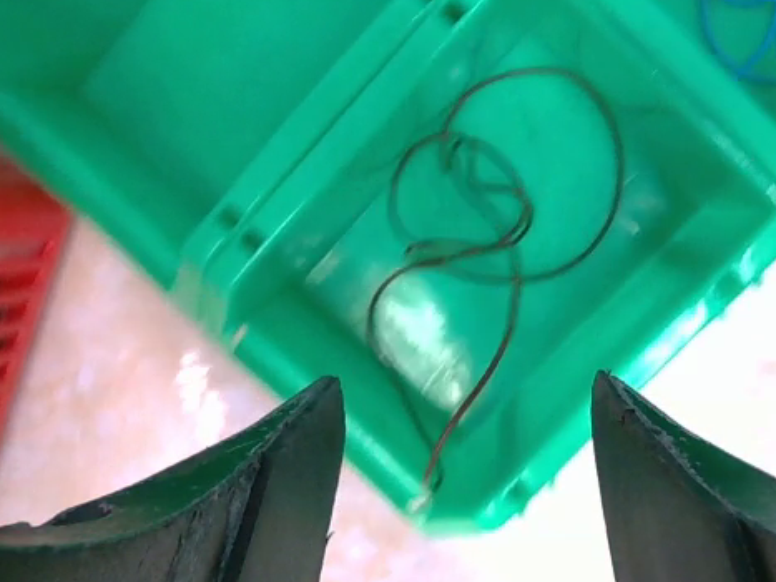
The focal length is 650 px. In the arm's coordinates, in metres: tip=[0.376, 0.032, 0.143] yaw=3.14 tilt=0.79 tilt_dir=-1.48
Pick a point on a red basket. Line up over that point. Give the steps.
Red basket: pixel (10, 228)
Spot straight below the gripper: (499, 322)
Offset right in the image ≈ -0.176 m
Offset up in the image ≈ 0.038 m
Image right, in the arm's axes = (cos(yaw), sin(yaw)) = (cos(3.14), sin(3.14)) = (-1.000, 0.002)
Image up, in the arm's axes = (-sin(yaw), cos(yaw)) = (-0.002, -1.000)
Move = offset right * image right + offset up * image up = -0.176 * (-1.000, 0.002) + 0.038 * (-0.002, -1.000) = (0.176, -0.038) m
Goal = tip + move = (0.376, 0.032) + (0.176, -0.038) = (0.552, -0.006) m
Distance to move = sqrt(0.176^2 + (-0.038)^2) = 0.180 m
Lined up to begin with (within 0.02 m)? 0.180 >= 0.02, so no
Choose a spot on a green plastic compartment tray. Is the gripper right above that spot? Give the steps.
Green plastic compartment tray: pixel (705, 220)
Spot straight below the gripper: (499, 322)
Offset right in the image ≈ 0.077 m
Offset up in the image ≈ 0.042 m
Image right, in the arm's axes = (cos(yaw), sin(yaw)) = (cos(3.14), sin(3.14)) = (-1.000, 0.002)
Image up, in the arm's axes = (-sin(yaw), cos(yaw)) = (-0.002, -1.000)
Move = offset right * image right + offset up * image up = 0.077 * (-1.000, 0.002) + 0.042 * (-0.002, -1.000) = (-0.077, -0.042) m
Goal = tip + move = (0.376, 0.032) + (-0.077, -0.042) = (0.299, -0.010) m
Distance to move = sqrt((-0.077)^2 + (-0.042)^2) = 0.088 m
Lined up (within 0.02 m)? 0.088 >= 0.02, so no
